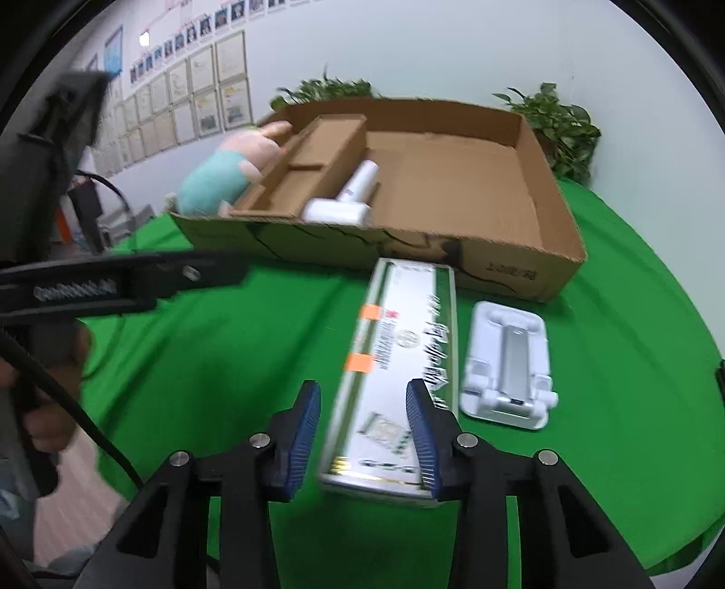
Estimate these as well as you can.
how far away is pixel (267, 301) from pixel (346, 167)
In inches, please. 8.3
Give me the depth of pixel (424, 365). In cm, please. 14.4
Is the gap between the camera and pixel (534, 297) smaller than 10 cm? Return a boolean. false
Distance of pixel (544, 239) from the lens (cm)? 25.1
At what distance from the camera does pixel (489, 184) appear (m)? 0.321
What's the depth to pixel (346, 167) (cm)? 33.0
